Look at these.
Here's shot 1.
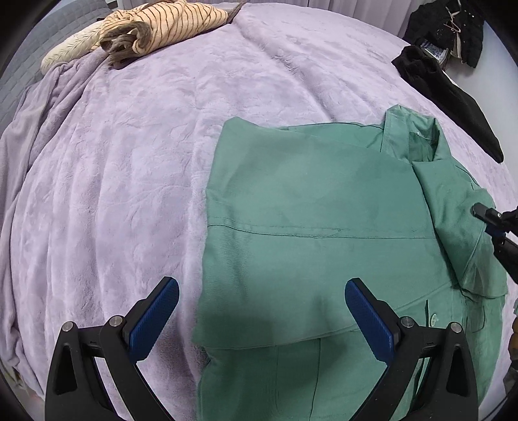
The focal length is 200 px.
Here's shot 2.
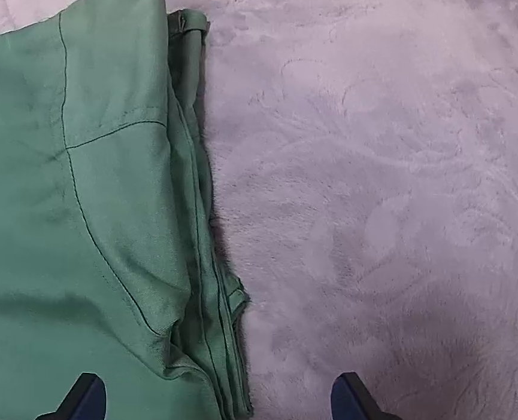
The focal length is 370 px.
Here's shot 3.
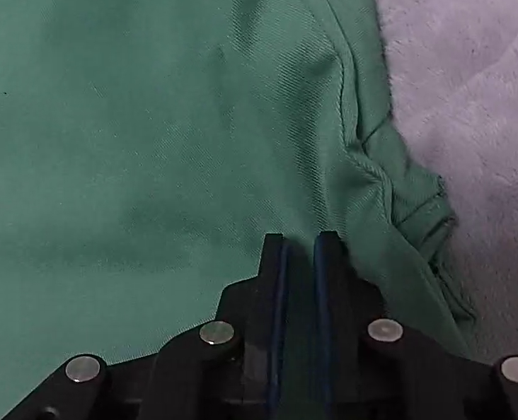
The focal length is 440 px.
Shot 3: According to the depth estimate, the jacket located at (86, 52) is 13.4 centimeters from the camera.
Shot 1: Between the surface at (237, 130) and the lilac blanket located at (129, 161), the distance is 14.6 centimeters.
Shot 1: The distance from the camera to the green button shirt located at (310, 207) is 17.9 centimeters.
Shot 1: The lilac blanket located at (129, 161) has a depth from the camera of 20.7 centimeters.
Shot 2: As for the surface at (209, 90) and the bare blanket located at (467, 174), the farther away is the surface at (209, 90).
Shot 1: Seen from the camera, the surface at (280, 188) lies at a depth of 18.2 centimeters.
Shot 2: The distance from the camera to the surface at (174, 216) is 16.5 centimeters.
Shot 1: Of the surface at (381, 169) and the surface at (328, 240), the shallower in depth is the surface at (328, 240).
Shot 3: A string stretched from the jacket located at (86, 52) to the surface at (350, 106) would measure 9.2 centimeters.
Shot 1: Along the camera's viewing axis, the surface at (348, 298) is 10.1 centimeters out.
